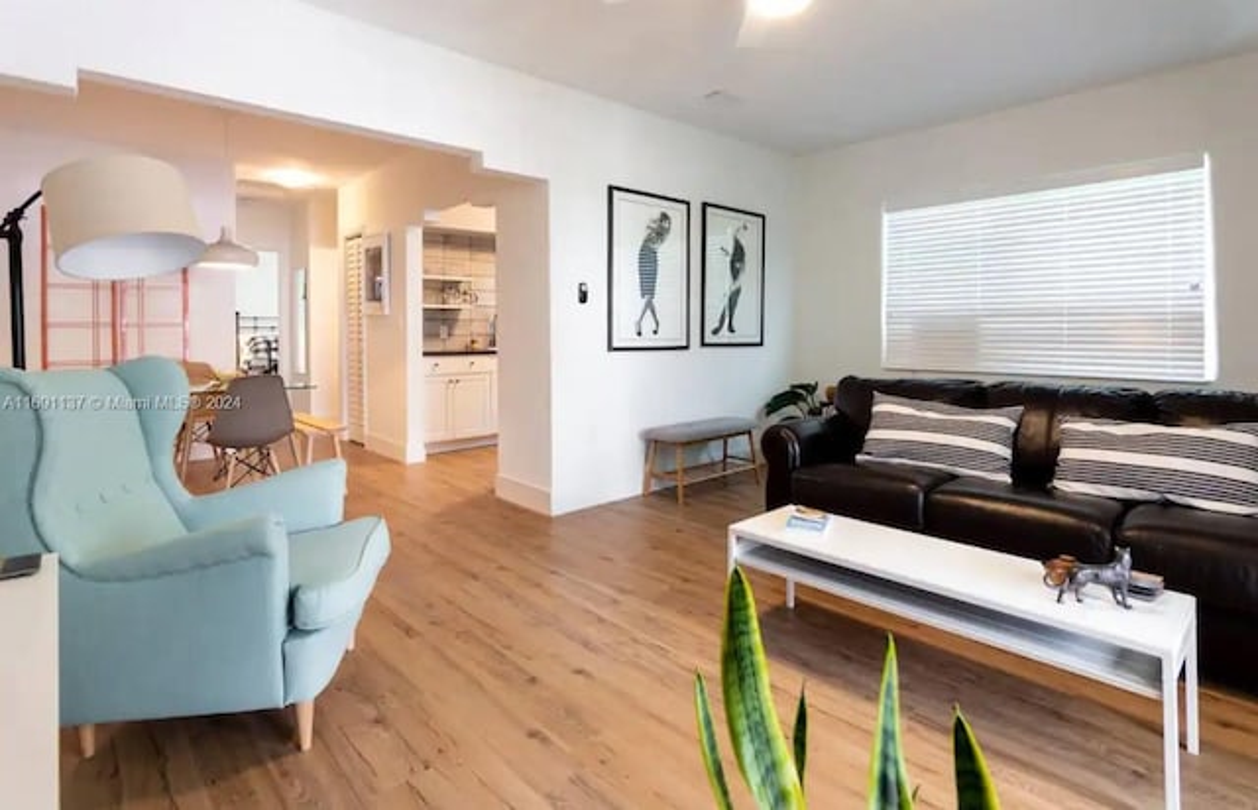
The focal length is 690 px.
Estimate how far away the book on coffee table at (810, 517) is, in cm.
252.7
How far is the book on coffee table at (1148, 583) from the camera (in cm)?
187.4
